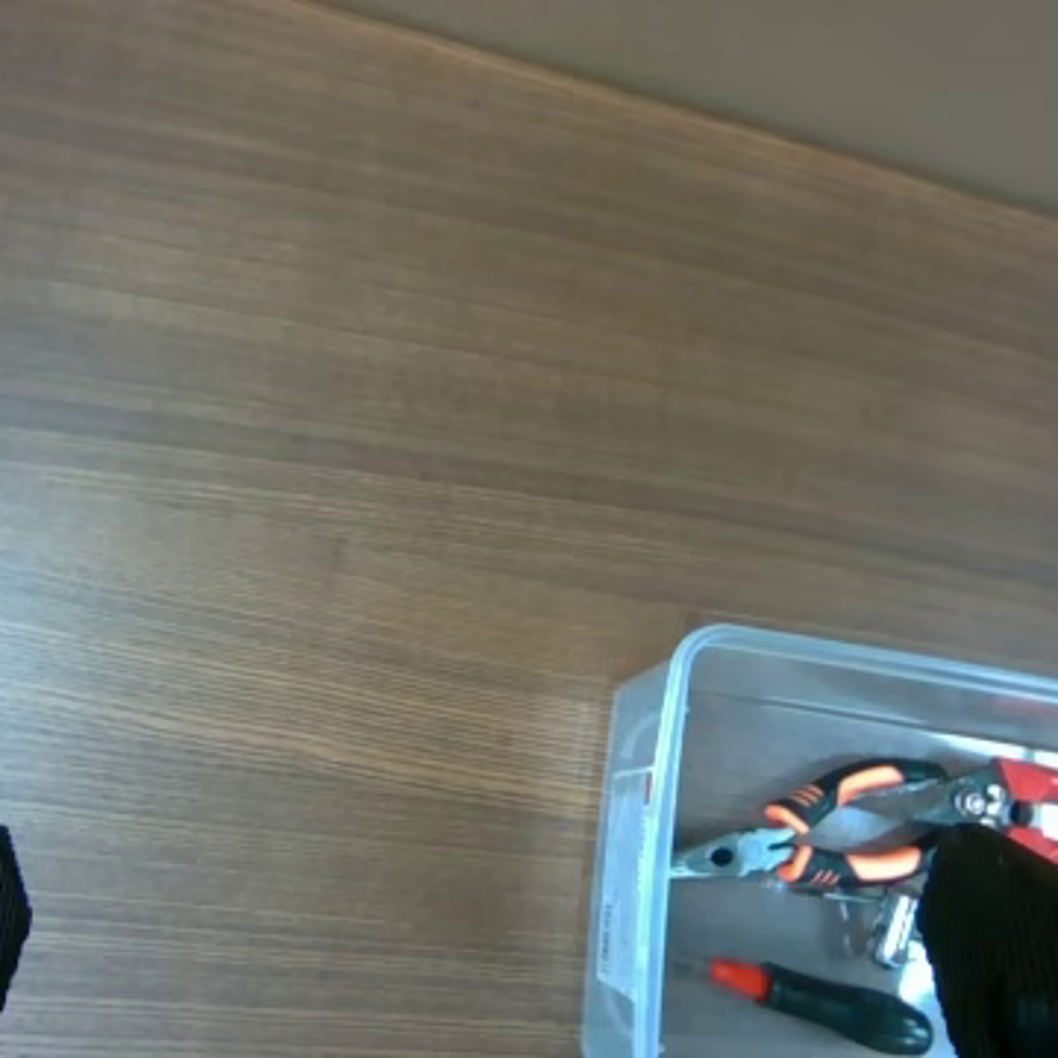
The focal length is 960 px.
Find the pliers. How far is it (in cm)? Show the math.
Pixel: (900, 789)
Opposite edges: (916, 875), (919, 763)
Apparent size = sqrt((919 - 916)**2 + (875 - 763)**2) = 112 px
True size ~ 4.9 cm
Distance from the camera = focal length * true size / apparent size = 960 * 4.9 / 112 = 42.0 cm
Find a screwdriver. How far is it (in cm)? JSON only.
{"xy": [868, 1015], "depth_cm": 40.4}
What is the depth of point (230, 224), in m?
0.456
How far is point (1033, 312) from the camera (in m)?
0.537
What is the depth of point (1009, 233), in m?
0.548
